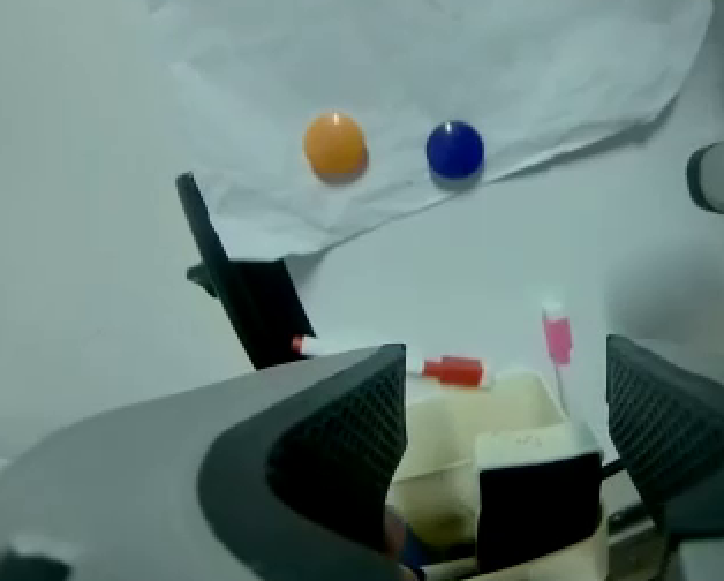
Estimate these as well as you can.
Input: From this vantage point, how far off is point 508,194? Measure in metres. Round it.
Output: 0.17
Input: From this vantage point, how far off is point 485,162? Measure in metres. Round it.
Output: 0.16
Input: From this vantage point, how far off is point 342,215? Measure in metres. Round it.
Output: 0.18
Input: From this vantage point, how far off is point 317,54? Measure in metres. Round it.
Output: 0.15
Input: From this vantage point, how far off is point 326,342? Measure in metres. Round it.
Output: 0.22
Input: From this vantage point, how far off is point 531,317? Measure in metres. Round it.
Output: 0.20
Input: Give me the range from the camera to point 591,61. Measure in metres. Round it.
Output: 0.12
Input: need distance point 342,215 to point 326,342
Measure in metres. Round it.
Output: 0.08
